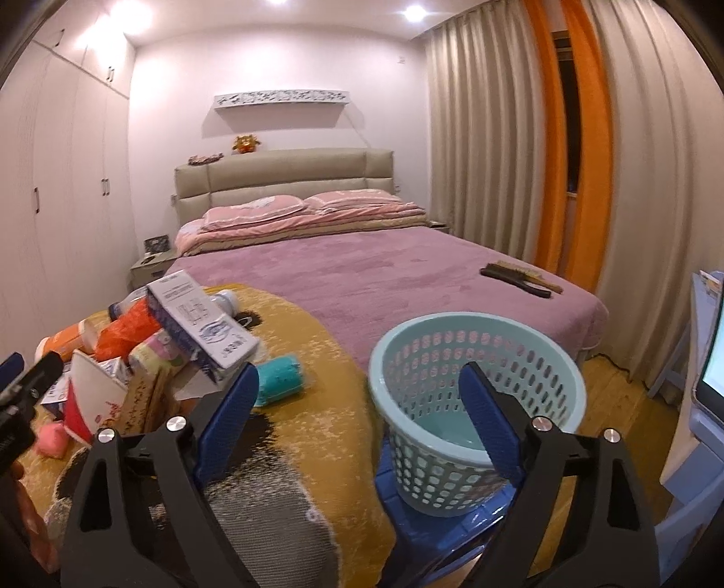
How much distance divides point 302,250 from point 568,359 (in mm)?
1280

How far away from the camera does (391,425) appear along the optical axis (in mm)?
237

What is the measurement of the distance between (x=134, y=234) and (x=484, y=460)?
2.715 metres

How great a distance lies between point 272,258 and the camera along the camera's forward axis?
1288mm

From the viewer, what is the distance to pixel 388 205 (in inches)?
75.63

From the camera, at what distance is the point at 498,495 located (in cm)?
31.4

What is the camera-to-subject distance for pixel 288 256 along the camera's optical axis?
4.260 feet

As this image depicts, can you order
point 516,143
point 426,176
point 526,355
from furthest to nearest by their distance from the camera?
point 426,176 > point 516,143 > point 526,355

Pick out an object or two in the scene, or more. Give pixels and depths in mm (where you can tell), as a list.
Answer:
- lit screen [713,363]
- purple cover [385,271]: 1082 mm
- pale blue basket [475,361]
- blue stool [443,534]
- teal roll [278,378]: 222 mm

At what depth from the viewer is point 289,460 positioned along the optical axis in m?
0.176

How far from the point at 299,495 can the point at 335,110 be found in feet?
8.787

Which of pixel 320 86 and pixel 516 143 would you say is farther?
pixel 320 86

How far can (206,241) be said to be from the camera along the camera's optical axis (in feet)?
4.715

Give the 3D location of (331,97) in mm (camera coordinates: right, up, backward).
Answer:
(-266, 1719, -1985)

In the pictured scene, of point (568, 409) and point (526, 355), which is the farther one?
point (526, 355)

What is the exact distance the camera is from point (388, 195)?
200.7 centimetres

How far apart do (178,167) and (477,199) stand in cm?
242.8

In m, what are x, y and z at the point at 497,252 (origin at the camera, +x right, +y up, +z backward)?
(0.721, 0.222, -1.351)
